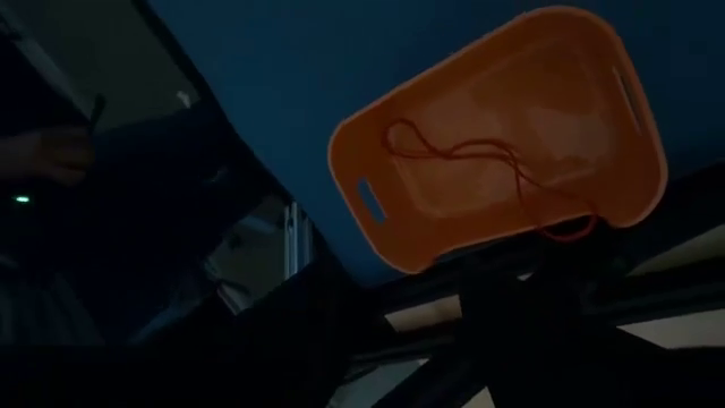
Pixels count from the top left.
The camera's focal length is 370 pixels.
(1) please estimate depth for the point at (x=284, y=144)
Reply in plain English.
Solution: The distance from the camera to the point at (x=284, y=144) is 30.9cm.
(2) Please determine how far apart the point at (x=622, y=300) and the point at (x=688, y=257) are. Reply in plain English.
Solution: As the crow flies, the point at (x=622, y=300) to the point at (x=688, y=257) is 4.4cm.
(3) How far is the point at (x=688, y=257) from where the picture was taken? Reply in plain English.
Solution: Seen from the camera, the point at (x=688, y=257) lies at a depth of 20.4cm.
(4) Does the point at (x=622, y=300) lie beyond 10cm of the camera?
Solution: Yep
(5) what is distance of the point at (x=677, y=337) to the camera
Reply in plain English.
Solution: The z-distance from the camera to the point at (x=677, y=337) is 23.9cm.
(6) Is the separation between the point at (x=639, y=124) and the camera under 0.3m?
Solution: Yep
